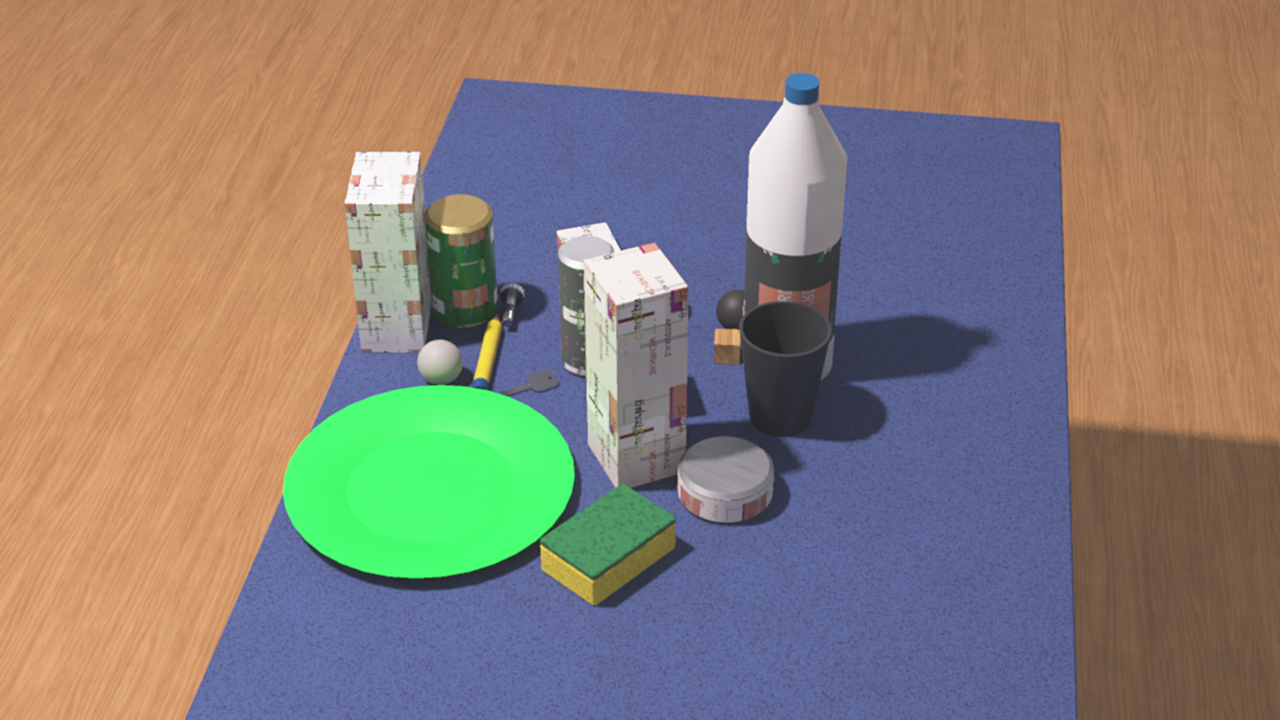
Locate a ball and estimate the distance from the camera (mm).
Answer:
[439,362], 1887 mm

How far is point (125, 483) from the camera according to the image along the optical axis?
2.779 meters

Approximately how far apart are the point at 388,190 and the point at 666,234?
366mm

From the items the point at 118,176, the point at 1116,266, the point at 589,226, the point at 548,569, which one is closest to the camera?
the point at 548,569

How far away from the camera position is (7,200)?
10.966 ft

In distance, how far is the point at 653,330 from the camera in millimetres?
1699

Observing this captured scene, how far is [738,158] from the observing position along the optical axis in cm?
223.5

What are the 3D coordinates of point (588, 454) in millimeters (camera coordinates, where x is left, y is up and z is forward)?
(47, -87, 1834)

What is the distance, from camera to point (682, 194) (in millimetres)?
2177

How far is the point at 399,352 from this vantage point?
6.413 ft

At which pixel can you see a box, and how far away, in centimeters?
(389, 251), 188.0 centimeters

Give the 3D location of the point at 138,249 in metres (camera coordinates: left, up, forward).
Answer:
(0.812, 0.179, 3.228)

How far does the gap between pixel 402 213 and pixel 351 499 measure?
10.76 inches

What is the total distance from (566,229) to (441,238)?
0.237 m

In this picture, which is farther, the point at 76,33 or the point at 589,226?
the point at 76,33

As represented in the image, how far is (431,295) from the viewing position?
6.501ft

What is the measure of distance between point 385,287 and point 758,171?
15.08 inches

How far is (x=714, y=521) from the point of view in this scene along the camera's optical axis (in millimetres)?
1756

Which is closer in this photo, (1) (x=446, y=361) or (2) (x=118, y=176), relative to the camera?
(1) (x=446, y=361)
